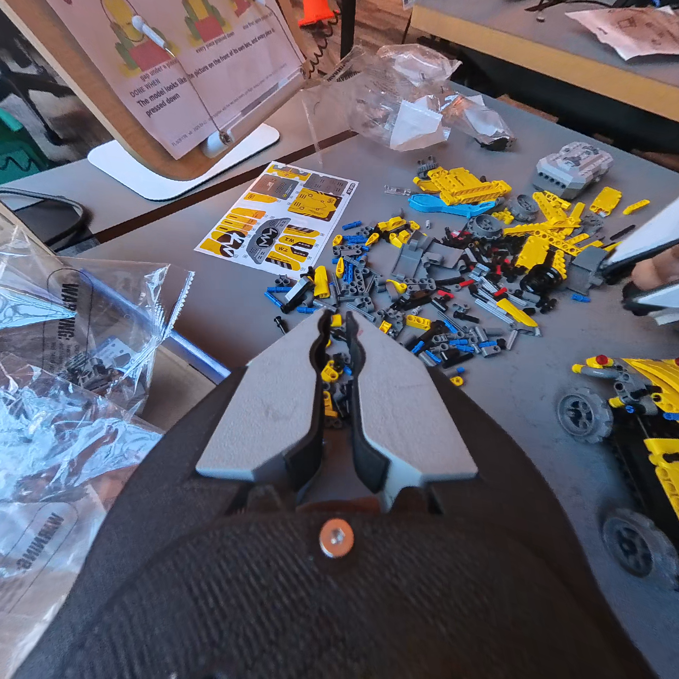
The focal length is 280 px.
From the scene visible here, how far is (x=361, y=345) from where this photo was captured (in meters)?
0.105

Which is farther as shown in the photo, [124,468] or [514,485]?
[124,468]

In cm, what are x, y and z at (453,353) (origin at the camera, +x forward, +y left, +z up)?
(24.8, -9.9, -1.2)

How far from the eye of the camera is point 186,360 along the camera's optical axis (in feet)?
0.760

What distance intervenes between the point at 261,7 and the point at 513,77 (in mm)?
462

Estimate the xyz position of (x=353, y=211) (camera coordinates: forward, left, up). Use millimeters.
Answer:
(352, -17, 158)

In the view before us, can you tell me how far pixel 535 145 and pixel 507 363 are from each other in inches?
16.40

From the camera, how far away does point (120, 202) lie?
13.44 inches

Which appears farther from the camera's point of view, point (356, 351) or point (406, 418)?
point (356, 351)

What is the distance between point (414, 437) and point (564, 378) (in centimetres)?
25.1

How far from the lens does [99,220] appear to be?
1.064 feet

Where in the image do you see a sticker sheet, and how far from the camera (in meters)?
(279, 216), 0.341 meters

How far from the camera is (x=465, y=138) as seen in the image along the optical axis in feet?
1.492

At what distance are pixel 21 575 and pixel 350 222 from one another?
1.227ft

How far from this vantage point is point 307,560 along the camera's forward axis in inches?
1.85

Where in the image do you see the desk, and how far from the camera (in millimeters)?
(227, 301), 275 millimeters

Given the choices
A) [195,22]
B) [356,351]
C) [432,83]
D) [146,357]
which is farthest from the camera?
[432,83]

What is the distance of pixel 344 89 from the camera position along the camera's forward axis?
350mm

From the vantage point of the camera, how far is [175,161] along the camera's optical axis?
0.852ft
